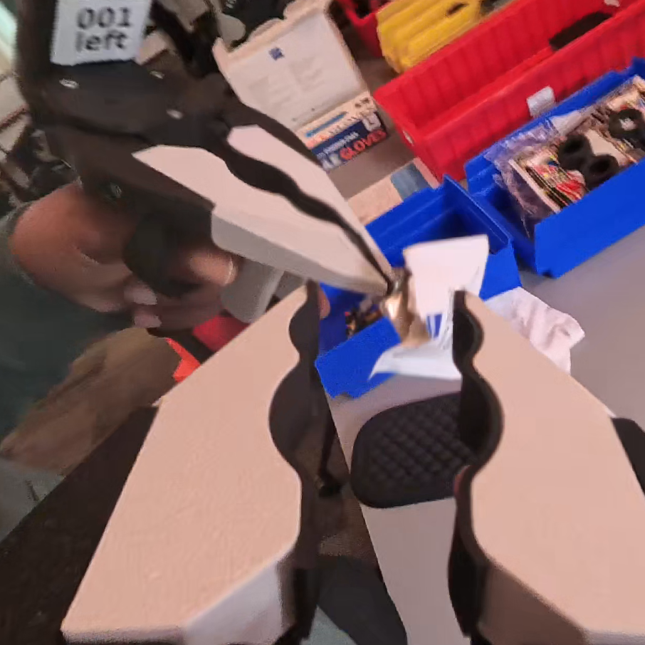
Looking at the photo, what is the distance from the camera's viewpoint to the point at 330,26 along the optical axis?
3.902 feet

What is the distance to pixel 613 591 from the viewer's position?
2.42 inches

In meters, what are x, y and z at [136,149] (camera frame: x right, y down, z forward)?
(-0.065, -0.063, 0.224)

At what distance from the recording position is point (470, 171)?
816mm

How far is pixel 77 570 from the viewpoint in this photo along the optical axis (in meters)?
0.071

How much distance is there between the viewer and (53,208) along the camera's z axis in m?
0.286

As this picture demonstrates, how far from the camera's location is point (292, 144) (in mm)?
252

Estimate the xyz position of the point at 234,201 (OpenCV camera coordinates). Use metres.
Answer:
(-0.028, -0.042, 0.207)

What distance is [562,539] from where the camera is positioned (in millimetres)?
68

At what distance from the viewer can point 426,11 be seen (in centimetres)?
128.2

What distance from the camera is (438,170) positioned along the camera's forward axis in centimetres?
90.2
